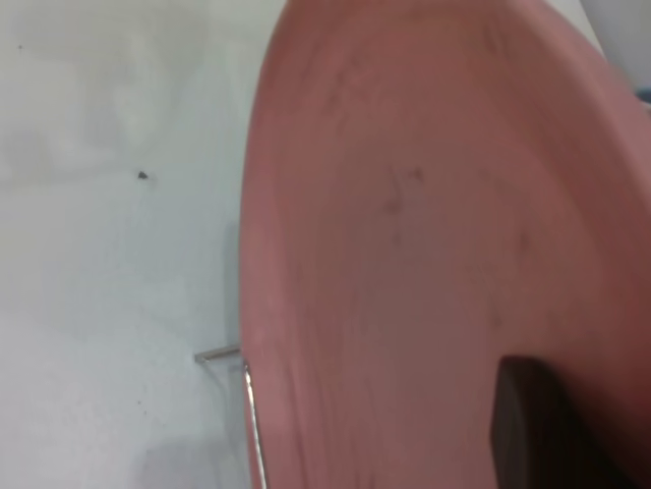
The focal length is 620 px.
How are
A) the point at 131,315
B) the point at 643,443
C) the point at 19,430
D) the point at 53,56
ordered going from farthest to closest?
the point at 53,56
the point at 131,315
the point at 19,430
the point at 643,443

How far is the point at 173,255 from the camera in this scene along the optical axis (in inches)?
12.69

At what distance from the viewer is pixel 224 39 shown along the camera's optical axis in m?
0.37

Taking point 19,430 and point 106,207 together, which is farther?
point 106,207

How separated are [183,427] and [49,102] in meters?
0.18

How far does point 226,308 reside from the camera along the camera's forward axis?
322 mm

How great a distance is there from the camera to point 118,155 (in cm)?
33.0

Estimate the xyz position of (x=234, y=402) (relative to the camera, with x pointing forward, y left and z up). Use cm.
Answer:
(30.9, 4.3, -7.6)

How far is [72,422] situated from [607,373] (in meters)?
0.25

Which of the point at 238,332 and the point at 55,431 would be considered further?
the point at 238,332

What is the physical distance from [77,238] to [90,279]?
2.2cm

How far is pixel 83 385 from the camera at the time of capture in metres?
0.29

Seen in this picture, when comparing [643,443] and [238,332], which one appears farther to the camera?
[238,332]

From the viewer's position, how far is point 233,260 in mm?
330

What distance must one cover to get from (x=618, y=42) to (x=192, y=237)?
352 millimetres

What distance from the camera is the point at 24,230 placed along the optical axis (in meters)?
0.31

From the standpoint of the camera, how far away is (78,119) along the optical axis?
1.083ft

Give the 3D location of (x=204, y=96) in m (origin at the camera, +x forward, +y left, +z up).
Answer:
(0.355, 0.066, 0.088)

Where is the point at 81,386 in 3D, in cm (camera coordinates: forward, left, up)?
(29.2, 11.1, -6.4)

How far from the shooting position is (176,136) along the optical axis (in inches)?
13.49

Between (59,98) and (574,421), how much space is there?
1.020 feet

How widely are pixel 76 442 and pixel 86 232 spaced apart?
0.331 feet

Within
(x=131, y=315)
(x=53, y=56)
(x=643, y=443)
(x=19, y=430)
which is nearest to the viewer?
(x=643, y=443)
